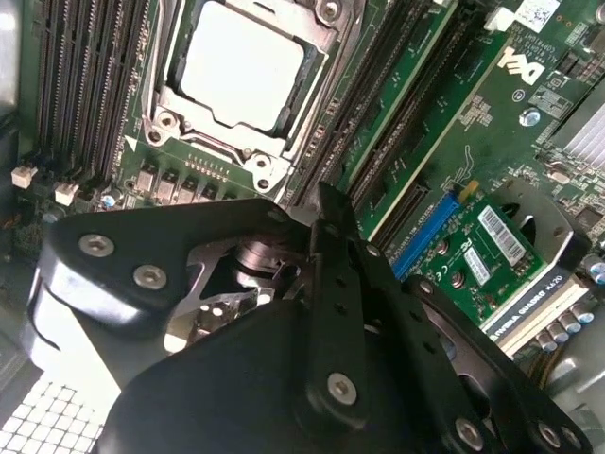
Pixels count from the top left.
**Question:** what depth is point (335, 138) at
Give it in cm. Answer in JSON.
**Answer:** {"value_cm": 17.2}

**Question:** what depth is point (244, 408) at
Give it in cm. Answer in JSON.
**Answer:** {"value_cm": 6.2}

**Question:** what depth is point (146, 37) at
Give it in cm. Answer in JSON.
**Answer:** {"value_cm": 15.5}

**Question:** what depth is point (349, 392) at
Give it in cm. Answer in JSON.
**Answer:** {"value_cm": 6.5}

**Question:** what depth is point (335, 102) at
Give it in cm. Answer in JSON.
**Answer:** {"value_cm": 16.4}

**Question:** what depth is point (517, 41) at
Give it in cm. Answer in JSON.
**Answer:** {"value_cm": 14.9}

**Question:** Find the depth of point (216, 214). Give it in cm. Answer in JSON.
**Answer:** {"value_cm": 10.4}

